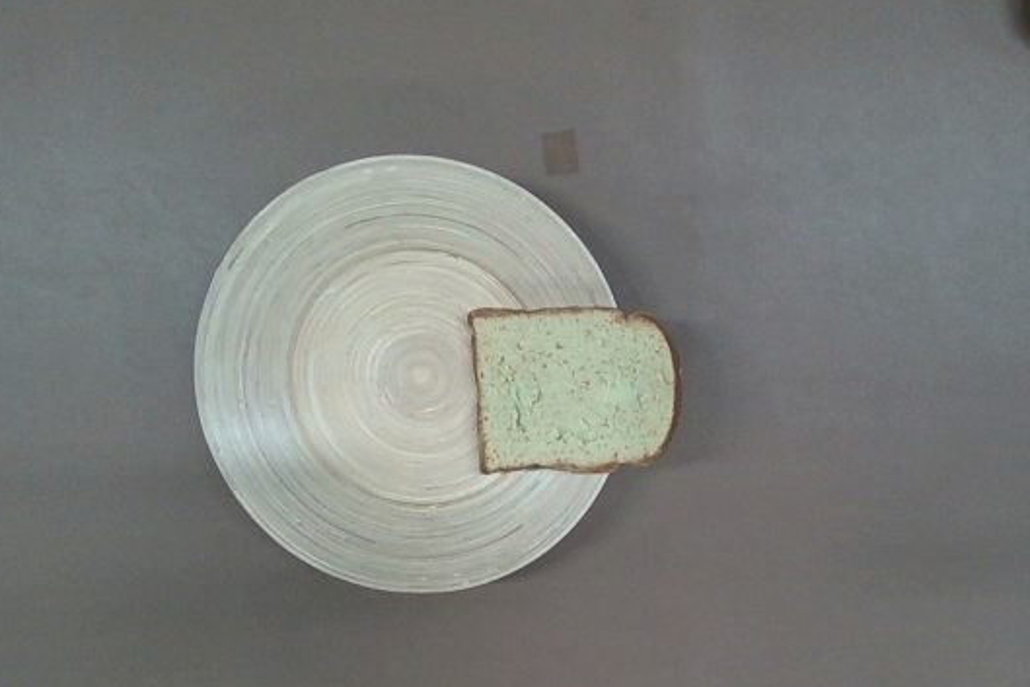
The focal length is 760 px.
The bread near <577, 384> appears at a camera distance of 50.4 cm.
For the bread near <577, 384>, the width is 13.8 cm.
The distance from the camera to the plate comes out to 55.6 cm.
